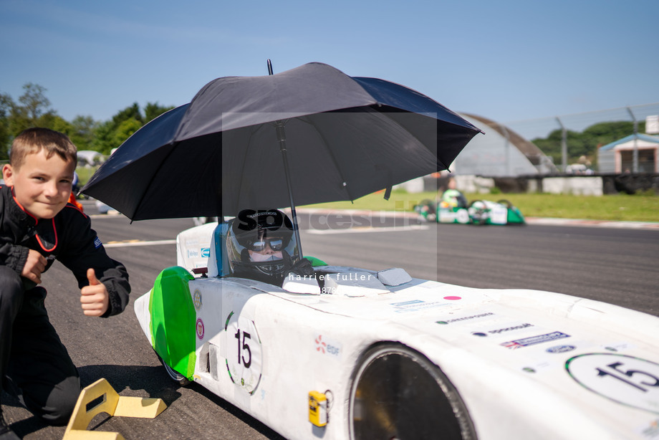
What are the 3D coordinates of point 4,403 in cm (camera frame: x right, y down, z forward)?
(-212, 119, 310)

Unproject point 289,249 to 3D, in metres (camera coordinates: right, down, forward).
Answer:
(-0.30, 0.21, 3.52)

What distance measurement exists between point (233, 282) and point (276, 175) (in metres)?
1.29

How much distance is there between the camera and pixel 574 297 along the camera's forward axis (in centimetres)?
263

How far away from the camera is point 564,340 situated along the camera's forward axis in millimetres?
1964

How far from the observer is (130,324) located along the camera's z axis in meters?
4.74

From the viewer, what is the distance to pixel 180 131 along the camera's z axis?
2270 millimetres

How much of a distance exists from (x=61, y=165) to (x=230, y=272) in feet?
4.73

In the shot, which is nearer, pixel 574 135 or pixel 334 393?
pixel 334 393

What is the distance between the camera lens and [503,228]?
1353 cm

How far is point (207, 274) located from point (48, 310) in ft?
8.77

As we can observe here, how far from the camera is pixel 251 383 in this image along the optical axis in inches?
99.7

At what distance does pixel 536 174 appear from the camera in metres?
22.8

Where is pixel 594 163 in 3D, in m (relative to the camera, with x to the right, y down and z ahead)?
(11.51, -2.44, 20.59)

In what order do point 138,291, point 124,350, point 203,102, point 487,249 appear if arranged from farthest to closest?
point 487,249
point 138,291
point 124,350
point 203,102

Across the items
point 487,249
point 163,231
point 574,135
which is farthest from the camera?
point 574,135

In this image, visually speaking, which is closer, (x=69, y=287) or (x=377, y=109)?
(x=377, y=109)

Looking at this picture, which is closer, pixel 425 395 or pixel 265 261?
pixel 425 395

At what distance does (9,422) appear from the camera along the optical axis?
9.31 feet

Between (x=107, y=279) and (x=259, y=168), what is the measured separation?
5.24ft

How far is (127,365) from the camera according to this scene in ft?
12.0

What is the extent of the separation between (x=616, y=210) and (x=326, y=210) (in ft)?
39.9

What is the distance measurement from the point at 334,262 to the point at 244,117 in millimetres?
6107
